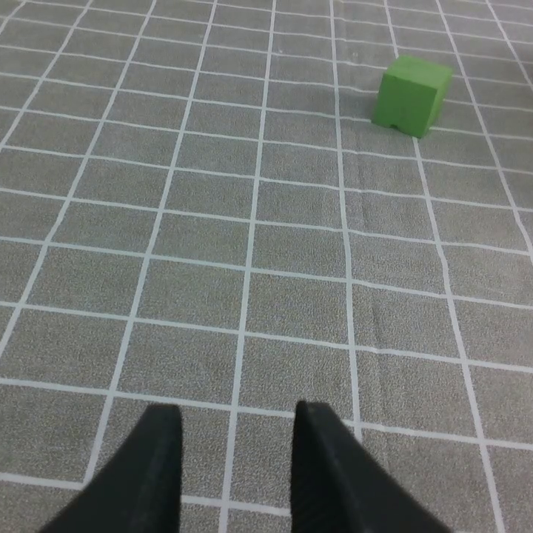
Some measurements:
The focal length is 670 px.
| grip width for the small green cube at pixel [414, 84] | 40 mm |
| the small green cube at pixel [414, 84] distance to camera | 408 mm |
